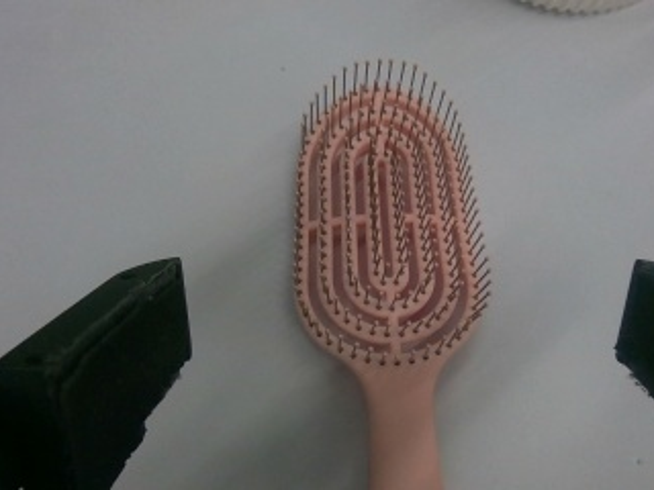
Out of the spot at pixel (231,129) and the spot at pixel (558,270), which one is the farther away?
the spot at pixel (231,129)
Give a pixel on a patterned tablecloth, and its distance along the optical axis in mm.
not in the image
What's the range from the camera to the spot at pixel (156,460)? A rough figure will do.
154 mm
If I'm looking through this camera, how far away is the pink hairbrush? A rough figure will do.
173 mm
